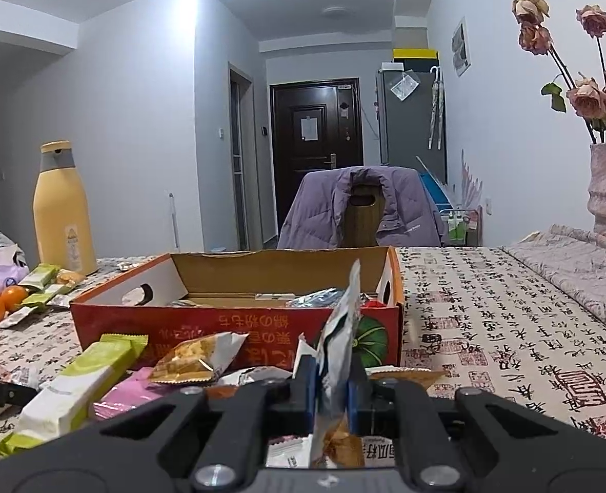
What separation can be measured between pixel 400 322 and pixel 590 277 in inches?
17.09

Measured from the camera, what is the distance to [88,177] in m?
3.055

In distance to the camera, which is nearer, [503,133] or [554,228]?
[554,228]

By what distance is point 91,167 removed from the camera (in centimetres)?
303.1

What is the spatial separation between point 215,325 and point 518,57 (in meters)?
1.581

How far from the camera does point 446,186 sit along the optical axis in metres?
3.005

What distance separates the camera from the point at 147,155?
9.622 ft

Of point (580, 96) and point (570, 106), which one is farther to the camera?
point (570, 106)

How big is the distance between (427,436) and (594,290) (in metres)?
0.533

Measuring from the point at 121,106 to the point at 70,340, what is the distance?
10.129 ft

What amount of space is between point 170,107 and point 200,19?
838 mm

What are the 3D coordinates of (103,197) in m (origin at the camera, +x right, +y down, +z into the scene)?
(-1.784, -0.457, 3.064)

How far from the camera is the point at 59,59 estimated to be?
2902 millimetres

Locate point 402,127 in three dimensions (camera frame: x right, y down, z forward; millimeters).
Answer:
(823, -1012, 3036)

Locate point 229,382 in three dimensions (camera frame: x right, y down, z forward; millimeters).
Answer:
(-49, 88, 237)

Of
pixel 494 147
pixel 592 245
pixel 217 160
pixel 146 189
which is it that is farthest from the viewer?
pixel 217 160

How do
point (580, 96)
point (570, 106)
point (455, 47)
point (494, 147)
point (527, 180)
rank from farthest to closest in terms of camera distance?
point (455, 47), point (494, 147), point (527, 180), point (570, 106), point (580, 96)

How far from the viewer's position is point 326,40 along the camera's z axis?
432.3 cm

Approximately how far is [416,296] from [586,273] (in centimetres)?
31.4

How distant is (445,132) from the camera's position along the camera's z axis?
2.948 m

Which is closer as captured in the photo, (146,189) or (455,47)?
(455,47)

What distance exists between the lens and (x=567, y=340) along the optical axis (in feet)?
1.047

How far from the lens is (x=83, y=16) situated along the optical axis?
274.4 cm
